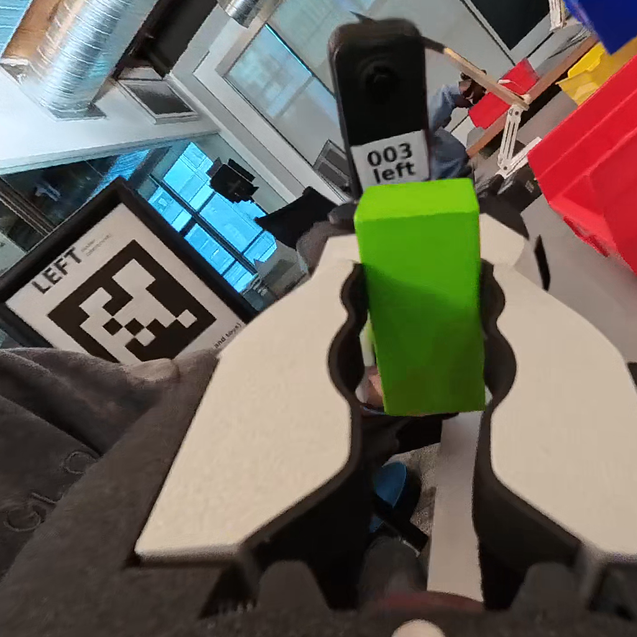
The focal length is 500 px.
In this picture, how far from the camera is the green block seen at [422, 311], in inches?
about 5.0 inches
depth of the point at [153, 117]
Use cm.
about 470.8 centimetres
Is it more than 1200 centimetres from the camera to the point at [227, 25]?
no
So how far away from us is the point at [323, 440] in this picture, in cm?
about 7.9 centimetres
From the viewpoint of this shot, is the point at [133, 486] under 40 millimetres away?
no
